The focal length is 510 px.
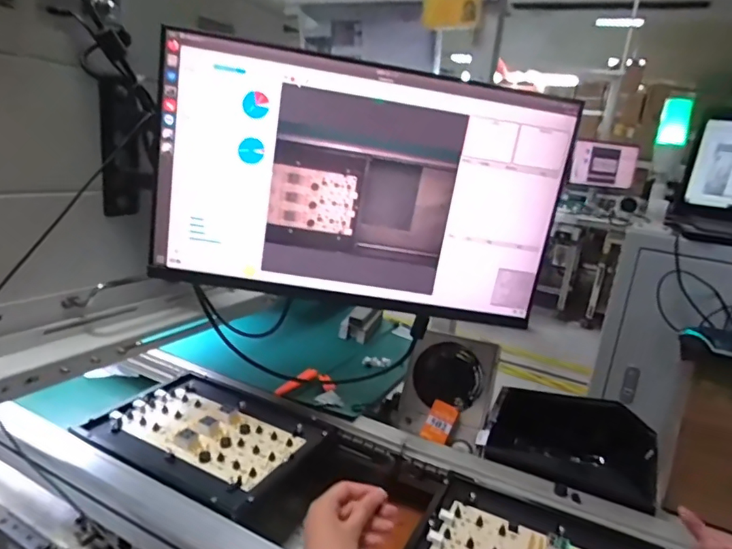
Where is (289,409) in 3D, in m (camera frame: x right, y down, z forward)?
(-0.126, 0.221, 0.834)

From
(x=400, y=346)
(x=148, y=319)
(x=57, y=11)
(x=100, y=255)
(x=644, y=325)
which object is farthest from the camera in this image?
(x=400, y=346)

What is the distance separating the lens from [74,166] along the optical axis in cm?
66.6

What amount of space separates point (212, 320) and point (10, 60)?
0.43 m

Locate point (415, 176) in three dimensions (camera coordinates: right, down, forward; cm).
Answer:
(6.7, -13.1, 68.3)

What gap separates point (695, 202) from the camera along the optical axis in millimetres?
1117

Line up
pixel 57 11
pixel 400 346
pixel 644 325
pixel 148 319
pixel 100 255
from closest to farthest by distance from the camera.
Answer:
pixel 57 11, pixel 100 255, pixel 148 319, pixel 644 325, pixel 400 346

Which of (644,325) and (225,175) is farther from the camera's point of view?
(644,325)

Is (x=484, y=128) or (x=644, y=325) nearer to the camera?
(x=484, y=128)

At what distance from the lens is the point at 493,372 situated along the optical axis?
83.7cm

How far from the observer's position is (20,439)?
0.70 m

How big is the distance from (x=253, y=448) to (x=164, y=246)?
1.021 feet

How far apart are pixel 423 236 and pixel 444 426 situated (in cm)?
31.1

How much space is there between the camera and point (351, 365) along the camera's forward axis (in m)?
1.03

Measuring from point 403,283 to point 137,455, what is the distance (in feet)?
1.42

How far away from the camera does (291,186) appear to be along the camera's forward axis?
2.215 feet

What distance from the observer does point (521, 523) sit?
24.89 inches

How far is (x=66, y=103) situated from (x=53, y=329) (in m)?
0.29

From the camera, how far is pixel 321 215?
0.69m

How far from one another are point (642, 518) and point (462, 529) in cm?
23.5

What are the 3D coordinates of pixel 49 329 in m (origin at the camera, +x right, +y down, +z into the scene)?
(-0.419, 0.072, 0.673)

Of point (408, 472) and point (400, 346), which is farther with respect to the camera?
point (400, 346)

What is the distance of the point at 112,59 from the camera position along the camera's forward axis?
0.65 meters
